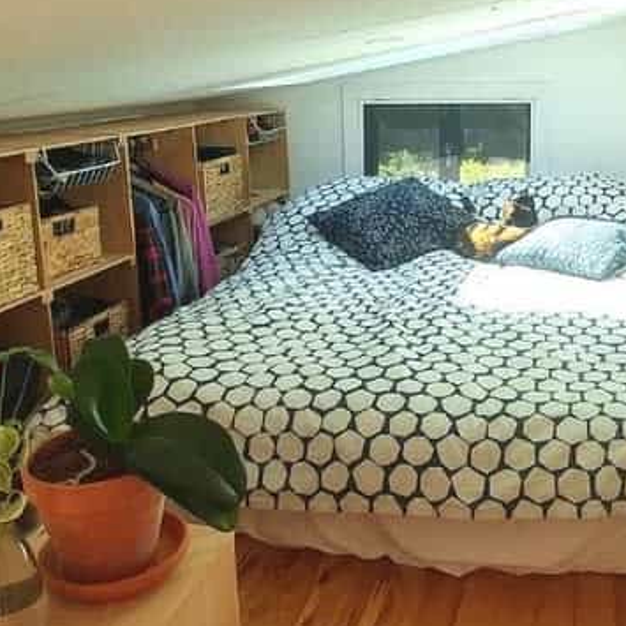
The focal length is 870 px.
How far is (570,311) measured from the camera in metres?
2.98

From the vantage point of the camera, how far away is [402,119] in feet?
15.3

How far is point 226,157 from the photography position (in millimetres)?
4017

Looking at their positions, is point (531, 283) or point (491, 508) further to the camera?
point (531, 283)

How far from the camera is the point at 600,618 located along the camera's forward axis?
2222 mm

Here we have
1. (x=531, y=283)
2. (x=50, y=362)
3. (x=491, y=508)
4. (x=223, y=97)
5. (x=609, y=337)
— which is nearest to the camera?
(x=50, y=362)

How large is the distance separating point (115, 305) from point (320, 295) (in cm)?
77

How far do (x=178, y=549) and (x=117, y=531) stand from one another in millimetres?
128

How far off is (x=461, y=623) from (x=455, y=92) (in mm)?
3045

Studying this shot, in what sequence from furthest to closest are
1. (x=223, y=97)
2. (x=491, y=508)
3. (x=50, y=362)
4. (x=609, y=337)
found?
(x=223, y=97)
(x=609, y=337)
(x=491, y=508)
(x=50, y=362)

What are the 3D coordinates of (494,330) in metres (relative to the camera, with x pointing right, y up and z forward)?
(0.57, -0.05, 2.80)

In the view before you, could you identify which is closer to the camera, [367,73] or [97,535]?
[97,535]

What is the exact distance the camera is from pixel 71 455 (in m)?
1.21

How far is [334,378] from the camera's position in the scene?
245cm

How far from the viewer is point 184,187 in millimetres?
3691

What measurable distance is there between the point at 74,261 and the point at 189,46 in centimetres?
132

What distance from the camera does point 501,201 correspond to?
4214 millimetres

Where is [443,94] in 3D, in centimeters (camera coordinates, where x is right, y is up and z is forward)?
(69, 116, 457)

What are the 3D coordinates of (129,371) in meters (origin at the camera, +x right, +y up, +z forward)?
(-0.25, -0.08, 1.18)

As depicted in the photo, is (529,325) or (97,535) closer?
(97,535)

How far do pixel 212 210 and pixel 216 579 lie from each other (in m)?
2.73

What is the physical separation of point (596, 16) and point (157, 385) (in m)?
2.62

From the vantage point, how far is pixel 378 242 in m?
3.79
